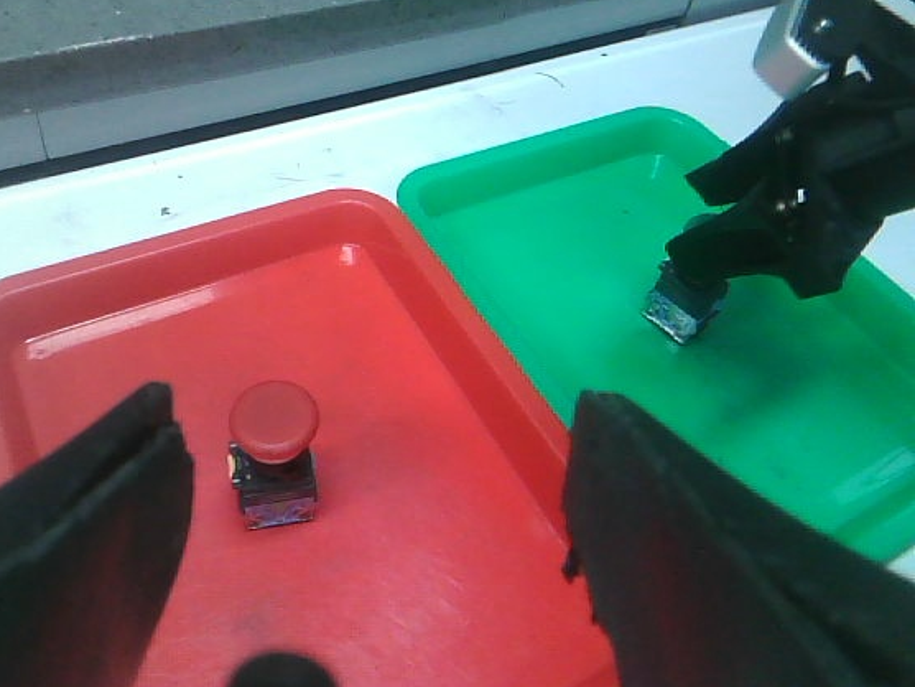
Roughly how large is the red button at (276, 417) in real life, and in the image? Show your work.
Real size: about 3.7 cm
Endpoints: (244, 450), (306, 388)
Apparent size = sqrt((306 - 244)^2 + (450 - 388)^2) = 88 px
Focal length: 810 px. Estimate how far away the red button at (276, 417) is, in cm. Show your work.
Depth = focal length * real size / apparent size = 810 * 3.7 / 88 = 34.1 cm
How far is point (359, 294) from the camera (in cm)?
49.7
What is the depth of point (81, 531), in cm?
7.9
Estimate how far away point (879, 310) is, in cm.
51.1
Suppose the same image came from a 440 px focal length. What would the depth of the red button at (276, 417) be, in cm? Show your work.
Depth = focal length * real size / apparent size = 440 * 3.7 / 88 = 18.5 cm
